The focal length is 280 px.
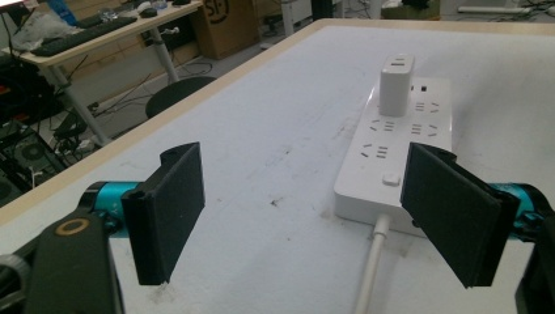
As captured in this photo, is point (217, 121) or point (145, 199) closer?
point (145, 199)

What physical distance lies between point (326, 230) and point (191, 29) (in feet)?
9.863

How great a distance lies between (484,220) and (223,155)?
0.299 m

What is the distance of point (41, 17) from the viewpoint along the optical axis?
49.04 inches

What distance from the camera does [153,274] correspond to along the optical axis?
0.071 m

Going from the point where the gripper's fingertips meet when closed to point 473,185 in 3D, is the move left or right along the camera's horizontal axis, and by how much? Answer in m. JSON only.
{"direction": "right", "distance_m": 0.039}

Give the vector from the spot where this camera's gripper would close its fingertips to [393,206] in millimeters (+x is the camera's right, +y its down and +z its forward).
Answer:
(75, 30, 96)

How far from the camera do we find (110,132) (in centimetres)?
185.6

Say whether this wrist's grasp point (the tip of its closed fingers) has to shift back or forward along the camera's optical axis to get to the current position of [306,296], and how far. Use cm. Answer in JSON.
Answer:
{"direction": "forward", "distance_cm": 8.3}

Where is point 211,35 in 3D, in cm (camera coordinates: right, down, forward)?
(-60.2, -111.9, 262.7)

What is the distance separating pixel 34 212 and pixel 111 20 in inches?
55.16

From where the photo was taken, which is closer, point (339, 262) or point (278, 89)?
point (339, 262)

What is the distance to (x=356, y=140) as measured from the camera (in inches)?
10.83

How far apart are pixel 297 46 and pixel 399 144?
1.399 feet

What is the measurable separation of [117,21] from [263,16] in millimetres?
1834

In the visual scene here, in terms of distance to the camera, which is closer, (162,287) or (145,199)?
(145,199)

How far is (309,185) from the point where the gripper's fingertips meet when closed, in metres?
0.170

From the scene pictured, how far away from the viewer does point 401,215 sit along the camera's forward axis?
21.0 centimetres

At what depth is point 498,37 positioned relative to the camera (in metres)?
0.484

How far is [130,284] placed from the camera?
0.223 m

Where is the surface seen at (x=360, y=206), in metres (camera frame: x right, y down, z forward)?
(0.066, 0.039, 0.223)

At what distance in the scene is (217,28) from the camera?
2.632m

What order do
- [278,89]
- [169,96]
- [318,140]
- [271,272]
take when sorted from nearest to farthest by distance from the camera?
1. [271,272]
2. [318,140]
3. [278,89]
4. [169,96]

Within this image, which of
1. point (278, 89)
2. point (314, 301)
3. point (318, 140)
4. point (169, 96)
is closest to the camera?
point (314, 301)

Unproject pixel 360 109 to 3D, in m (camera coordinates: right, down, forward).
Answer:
(0.111, -0.062, 0.372)

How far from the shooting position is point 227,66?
260.6cm

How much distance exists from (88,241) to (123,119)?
2.199 meters
